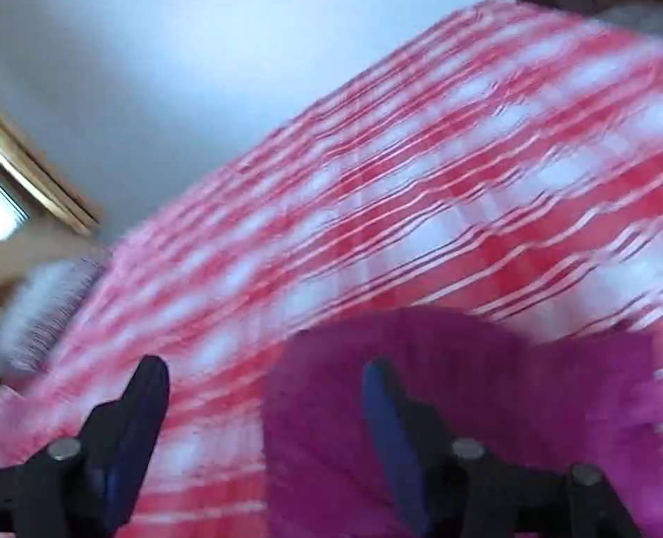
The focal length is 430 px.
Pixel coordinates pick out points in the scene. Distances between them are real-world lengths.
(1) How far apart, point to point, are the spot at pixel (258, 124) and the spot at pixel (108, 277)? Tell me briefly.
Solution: Around 47.8 in.
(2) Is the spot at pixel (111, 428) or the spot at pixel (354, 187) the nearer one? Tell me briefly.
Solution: The spot at pixel (111, 428) is closer to the camera.
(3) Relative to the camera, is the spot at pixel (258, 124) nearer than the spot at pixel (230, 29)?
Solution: no
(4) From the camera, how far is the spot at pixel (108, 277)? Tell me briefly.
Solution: About 51.7 in from the camera.
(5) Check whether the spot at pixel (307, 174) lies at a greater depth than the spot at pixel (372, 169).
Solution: yes
